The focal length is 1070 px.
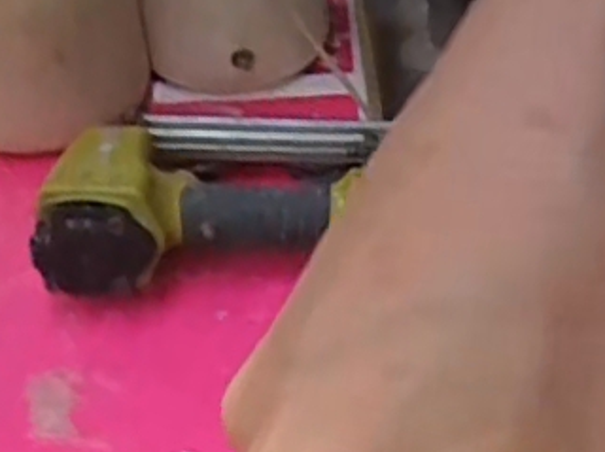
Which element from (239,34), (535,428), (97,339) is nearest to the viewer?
(535,428)

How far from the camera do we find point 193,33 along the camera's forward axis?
724 millimetres

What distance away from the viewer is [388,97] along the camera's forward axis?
5.484ft

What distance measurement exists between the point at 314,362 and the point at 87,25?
53.5 centimetres

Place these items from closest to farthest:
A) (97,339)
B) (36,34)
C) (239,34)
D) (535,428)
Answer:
1. (535,428)
2. (97,339)
3. (36,34)
4. (239,34)

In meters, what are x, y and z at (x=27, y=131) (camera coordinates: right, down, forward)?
(-0.178, -0.061, 0.690)

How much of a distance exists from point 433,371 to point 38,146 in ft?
1.94

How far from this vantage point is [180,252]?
56.8 cm

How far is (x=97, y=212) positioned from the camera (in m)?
0.54

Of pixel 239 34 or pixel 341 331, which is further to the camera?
pixel 239 34

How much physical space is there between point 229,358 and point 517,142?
391 millimetres

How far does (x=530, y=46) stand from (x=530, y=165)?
0.02 meters

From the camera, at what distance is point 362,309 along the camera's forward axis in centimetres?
15.4

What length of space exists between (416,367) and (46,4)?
522 mm

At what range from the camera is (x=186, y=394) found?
0.52m

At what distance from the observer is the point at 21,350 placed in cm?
54.8

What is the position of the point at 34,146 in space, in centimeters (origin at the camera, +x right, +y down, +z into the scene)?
(-17.5, -5.2, 69.9)

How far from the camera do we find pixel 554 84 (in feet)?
0.50

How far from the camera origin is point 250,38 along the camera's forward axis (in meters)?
0.70

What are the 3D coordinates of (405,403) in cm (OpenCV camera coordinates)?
(1.4, 2.4, 14.5)

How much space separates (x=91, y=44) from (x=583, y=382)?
0.57m

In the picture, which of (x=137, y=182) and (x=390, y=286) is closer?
(x=390, y=286)

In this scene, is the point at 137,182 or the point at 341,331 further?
the point at 137,182
